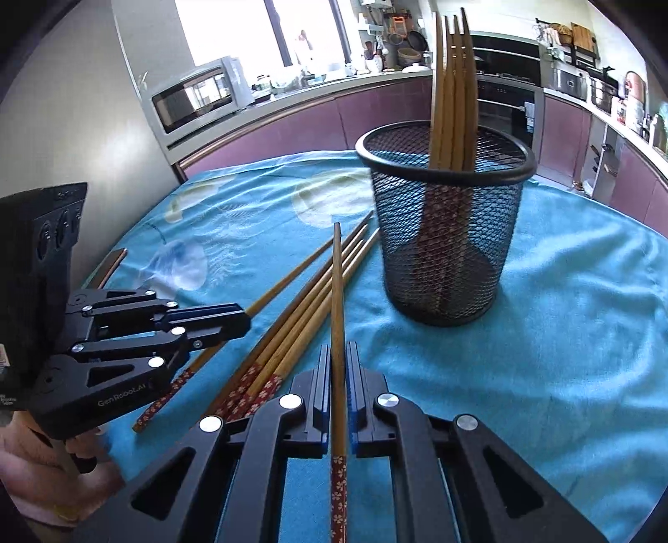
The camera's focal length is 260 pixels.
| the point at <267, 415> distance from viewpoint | 0.07 metres |
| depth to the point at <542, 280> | 0.14 metres |
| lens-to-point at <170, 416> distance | 0.14 metres |
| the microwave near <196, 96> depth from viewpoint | 0.62 metres |
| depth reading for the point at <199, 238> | 0.29 metres |
